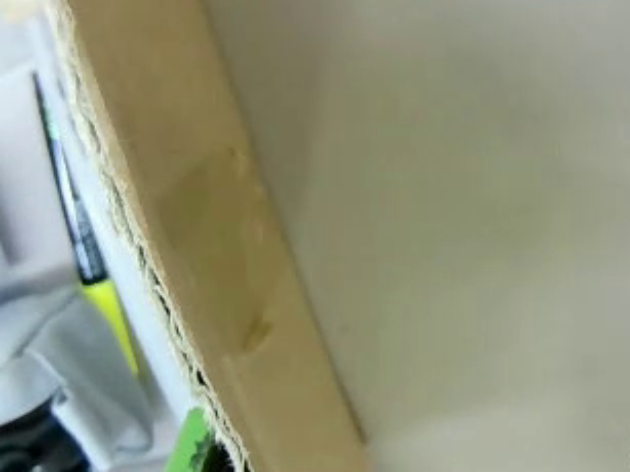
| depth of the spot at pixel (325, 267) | 11.7 in. |
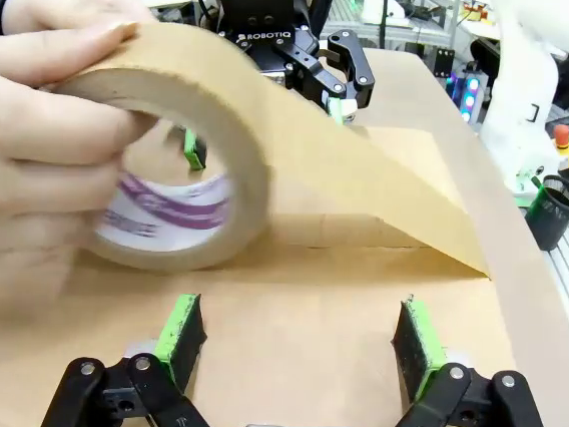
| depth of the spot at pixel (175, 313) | 4.8 in. |
